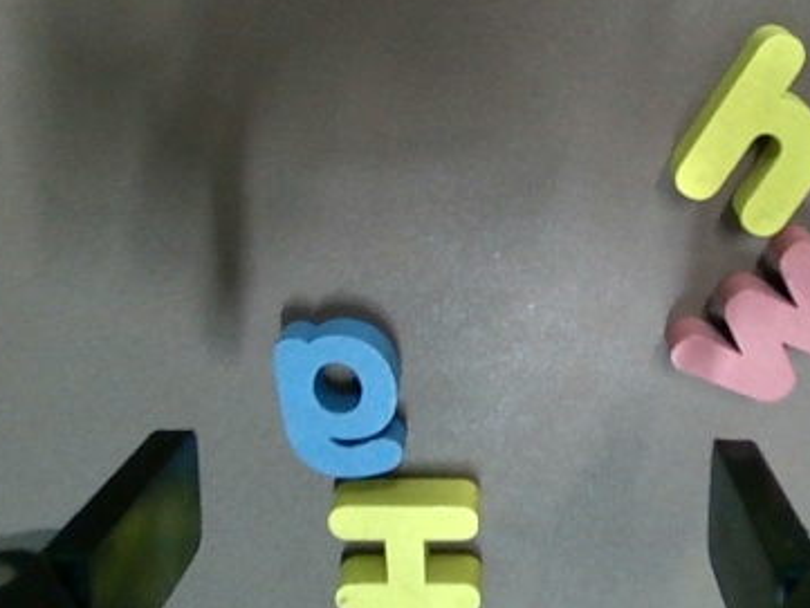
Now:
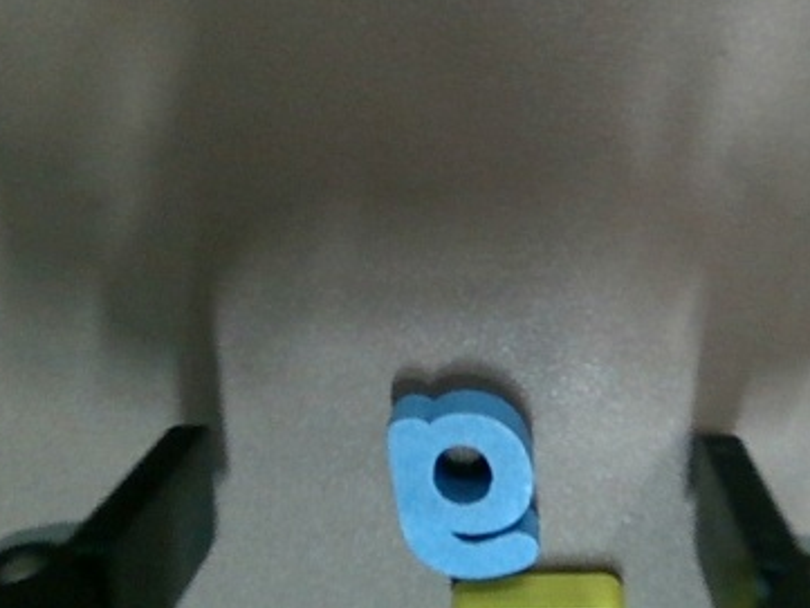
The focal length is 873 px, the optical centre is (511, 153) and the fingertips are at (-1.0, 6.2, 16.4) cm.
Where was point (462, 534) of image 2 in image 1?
[338, 439]
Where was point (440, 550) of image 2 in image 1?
[320, 453]
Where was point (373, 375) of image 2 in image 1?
[266, 303]
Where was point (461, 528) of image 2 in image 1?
[336, 434]
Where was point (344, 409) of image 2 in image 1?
[241, 332]
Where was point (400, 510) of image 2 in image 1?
[285, 418]
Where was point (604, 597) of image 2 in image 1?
[462, 498]
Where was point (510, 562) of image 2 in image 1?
[378, 464]
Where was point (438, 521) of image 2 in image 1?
[317, 428]
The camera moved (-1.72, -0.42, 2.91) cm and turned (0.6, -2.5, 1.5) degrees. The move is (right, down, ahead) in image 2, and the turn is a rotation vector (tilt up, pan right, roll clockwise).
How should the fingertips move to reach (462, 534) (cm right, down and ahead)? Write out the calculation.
Same point in image 1: (338, 439)
Lens distortion: small
Corrected for the turn = (338, 439) rotated by (-0.6, 2.5, -1.5) degrees = (384, 451)
Parallax in y = 451 − 534 = -83 px
Pixels from centre = 451 − 153 = 298 px
Depth = (focal length × move down − pixels from centre × move ahead) / parallax = (873 × (-0.42) − 298 × 2.91) / (-83) = (-366.66 − 867.18) / (-83) = -1233.84 / (-83) = 14.9 cm
Right of the camera = (x − centre x) × depth / focal length = (462 − 511) × 14.9 / 873 = -0.8 cm
Down from the camera = (y − centre y) × depth / focal length = (534 − 153) × 14.9 / 873 = 6.5 cm
From the fingertips = (right, down, depth) − fingertips = (-0.8, 6.5, 14.9) − (-1.0, 6.2, 16.4) = (0.2, 0.3, -1.5) cm
Between the fingers? yes
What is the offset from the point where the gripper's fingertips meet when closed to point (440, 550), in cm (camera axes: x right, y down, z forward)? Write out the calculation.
Same point in image 1: (320, 453)
Lens distortion: small
Corrected for the turn = (320, 453) rotated by (-0.6, 2.5, -1.5) degrees = (367, 465)
Parallax in y = 465 − 550 = -85 px
Pixels from centre = 465 − 153 = 312 px
Depth = (focal length × move down − pixels from centre × move ahead) / parallax = (873 × (-0.42) − 312 × 2.91) / (-85) = (-366.66 − 907.92) / (-85) = -1274.58 / (-85) = 15.0 cm
Right of the camera = (x − centre x) × depth / focal length = (440 − 511) × 15.0 / 873 = -1.2 cm
Down from the camera = (y − centre y) × depth / focal length = (550 − 153) × 15.0 / 873 = 6.8 cm
From the fingertips = (right, down, depth) − fingertips = (-1.2, 6.8, 15.0) − (-1.0, 6.2, 16.4) = (-0.2, 0.6, -1.4) cm
Between the fingers? yes
